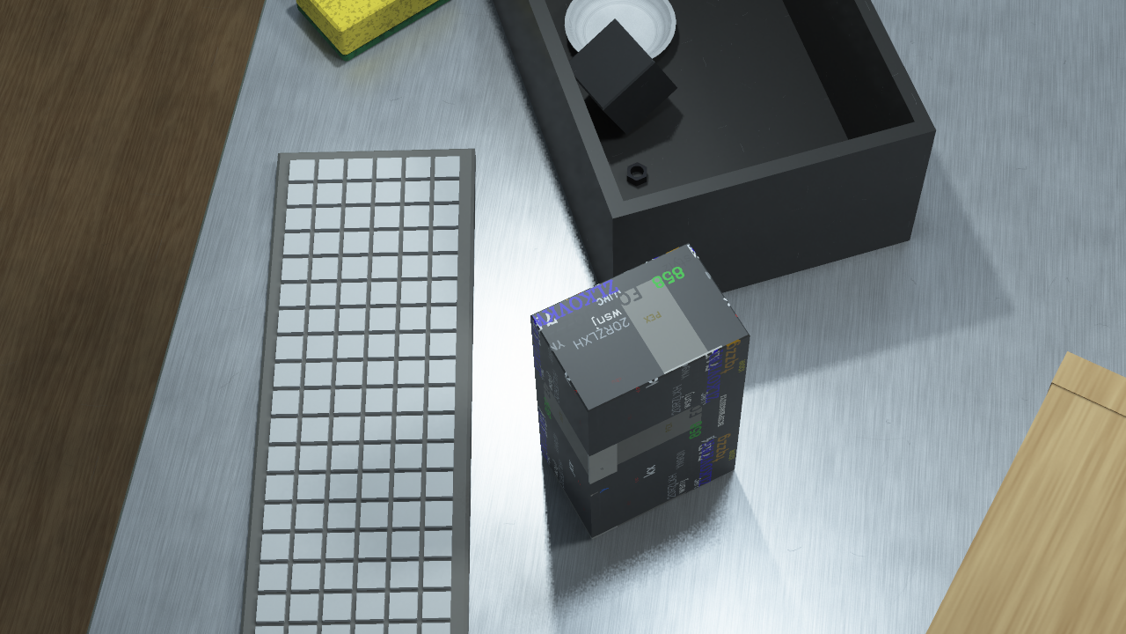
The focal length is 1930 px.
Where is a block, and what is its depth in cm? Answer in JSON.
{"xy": [621, 77], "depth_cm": 123.7}
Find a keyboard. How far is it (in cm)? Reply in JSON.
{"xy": [365, 398], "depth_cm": 117.3}
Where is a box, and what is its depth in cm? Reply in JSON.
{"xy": [639, 388], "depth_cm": 100.4}
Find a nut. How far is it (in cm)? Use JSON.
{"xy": [639, 169], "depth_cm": 126.2}
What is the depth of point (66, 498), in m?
1.99
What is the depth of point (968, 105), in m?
1.29
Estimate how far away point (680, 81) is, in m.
1.30
